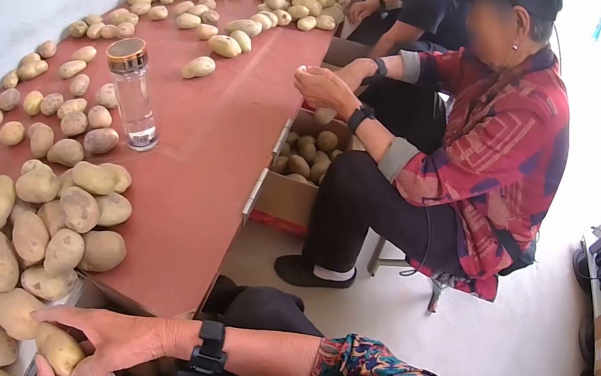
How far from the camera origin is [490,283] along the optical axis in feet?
2.318

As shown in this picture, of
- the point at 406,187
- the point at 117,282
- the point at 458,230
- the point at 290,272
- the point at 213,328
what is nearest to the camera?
the point at 213,328

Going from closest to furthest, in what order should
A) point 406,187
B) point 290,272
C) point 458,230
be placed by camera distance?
point 406,187, point 458,230, point 290,272

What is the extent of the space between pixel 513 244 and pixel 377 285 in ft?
1.466

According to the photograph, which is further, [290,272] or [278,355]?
[290,272]

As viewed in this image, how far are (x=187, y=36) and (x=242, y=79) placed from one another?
28.3cm

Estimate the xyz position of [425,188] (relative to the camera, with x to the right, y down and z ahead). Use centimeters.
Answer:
(21.3, 0.2, 52.4)

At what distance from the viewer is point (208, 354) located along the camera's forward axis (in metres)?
0.290

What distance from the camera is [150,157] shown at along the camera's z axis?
0.550m

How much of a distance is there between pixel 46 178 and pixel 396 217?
598 millimetres

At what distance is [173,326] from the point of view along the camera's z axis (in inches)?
11.48

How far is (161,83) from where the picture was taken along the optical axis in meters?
0.691

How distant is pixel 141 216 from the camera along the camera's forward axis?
0.477 metres

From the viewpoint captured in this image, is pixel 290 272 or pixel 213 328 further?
pixel 290 272

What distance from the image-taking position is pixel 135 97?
18.78 inches

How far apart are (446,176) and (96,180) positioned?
1.788 feet

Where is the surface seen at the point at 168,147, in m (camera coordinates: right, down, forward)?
(-0.247, -0.076, 0.575)

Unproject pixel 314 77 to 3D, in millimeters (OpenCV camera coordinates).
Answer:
(33, -216, 617)

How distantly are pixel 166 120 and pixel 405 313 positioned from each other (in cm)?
86.7

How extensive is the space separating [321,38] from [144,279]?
855mm

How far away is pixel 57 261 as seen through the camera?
33.0 cm

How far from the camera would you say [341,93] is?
602 mm
